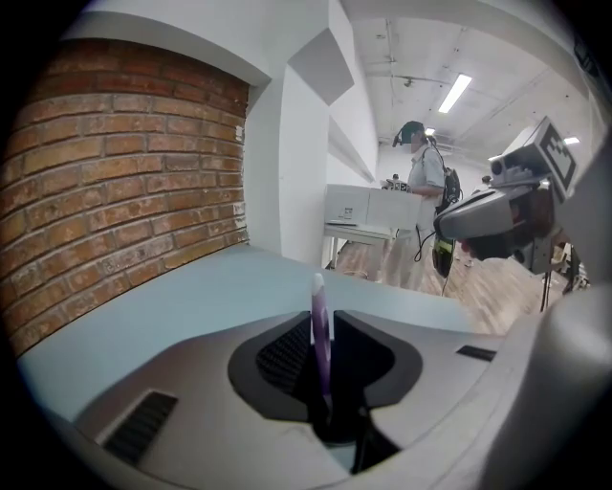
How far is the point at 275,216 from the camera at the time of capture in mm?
487

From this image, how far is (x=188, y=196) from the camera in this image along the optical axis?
14.18 inches

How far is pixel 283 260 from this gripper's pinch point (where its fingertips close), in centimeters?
35.9

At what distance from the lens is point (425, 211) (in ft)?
2.550

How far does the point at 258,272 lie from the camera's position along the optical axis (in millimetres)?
395

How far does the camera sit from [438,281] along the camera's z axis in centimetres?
142.9

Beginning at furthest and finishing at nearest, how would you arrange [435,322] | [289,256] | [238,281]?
[289,256], [238,281], [435,322]

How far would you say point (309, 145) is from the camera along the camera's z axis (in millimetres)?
538

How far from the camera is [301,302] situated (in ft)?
0.979

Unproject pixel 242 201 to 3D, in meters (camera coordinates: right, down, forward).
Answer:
(-0.282, -0.166, 0.534)

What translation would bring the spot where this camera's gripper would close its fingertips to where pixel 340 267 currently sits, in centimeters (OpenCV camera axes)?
(31.9, 23.3, 151.8)

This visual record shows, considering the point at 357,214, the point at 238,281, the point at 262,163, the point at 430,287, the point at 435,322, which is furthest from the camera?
the point at 430,287

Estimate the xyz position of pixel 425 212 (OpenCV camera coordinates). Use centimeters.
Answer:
(72.1, -19.1, 77.9)

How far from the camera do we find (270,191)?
468mm

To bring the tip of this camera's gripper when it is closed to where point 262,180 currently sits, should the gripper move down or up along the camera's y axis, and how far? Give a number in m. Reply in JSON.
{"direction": "up", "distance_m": 0.273}

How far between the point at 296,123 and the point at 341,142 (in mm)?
855

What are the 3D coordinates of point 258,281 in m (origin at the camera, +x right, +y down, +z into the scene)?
(-0.141, 0.103, 0.358)

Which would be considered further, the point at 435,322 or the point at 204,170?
the point at 204,170

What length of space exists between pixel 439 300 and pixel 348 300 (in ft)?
0.808

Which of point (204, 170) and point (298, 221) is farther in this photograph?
point (298, 221)

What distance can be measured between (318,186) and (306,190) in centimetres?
11.9

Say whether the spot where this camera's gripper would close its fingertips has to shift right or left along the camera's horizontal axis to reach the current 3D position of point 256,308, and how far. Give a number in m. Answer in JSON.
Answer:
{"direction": "left", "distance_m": 0.125}

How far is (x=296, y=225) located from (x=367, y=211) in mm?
453

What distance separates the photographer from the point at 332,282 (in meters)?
0.358

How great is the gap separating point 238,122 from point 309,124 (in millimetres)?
282

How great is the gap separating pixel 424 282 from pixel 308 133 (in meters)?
1.873

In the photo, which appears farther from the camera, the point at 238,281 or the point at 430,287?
the point at 430,287
